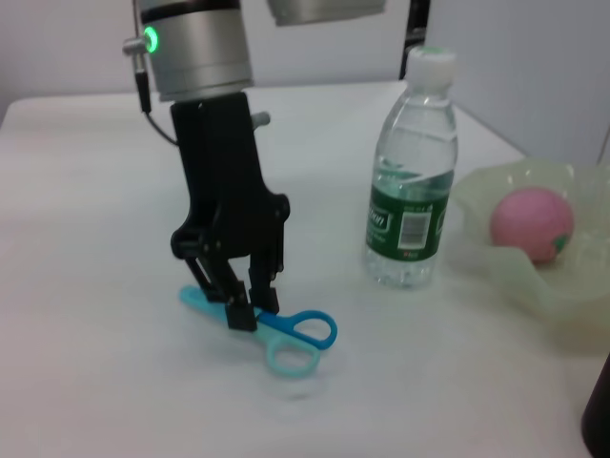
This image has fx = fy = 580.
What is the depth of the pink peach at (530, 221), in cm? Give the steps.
Real span ≈ 6.1 cm
Edges: (497, 205), (568, 239)
Apparent span = √((568 - 497)² + (239 - 205)²) = 79 px
Depth = focal length × real span / apparent span = 580 × 6.1 / 79 = 44.8 cm
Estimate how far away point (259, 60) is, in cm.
83.9
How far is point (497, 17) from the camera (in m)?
0.708
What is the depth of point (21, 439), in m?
0.325
